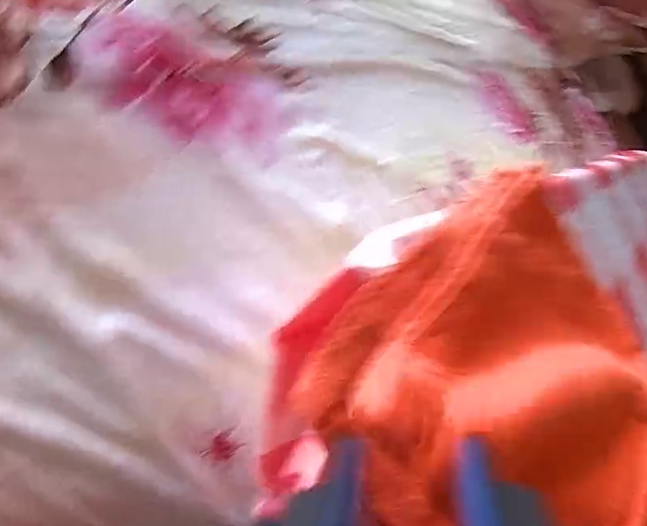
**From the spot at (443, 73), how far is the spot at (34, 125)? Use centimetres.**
44.0 centimetres.

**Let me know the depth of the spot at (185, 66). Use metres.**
0.305 metres.

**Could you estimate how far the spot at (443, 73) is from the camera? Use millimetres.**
530 millimetres.

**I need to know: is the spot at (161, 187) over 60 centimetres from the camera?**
No.

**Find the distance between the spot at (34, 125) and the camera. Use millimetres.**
225 millimetres.

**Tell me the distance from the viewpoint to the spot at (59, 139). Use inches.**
9.1 inches.

